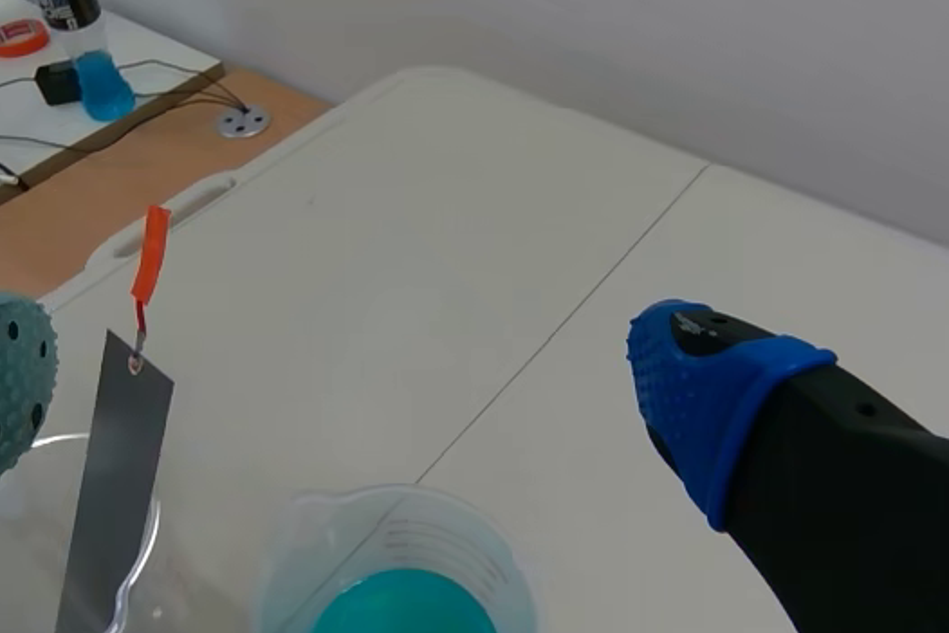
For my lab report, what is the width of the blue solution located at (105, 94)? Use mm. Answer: 61 mm
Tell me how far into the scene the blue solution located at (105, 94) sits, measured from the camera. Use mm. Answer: 961 mm
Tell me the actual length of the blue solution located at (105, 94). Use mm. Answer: 90 mm
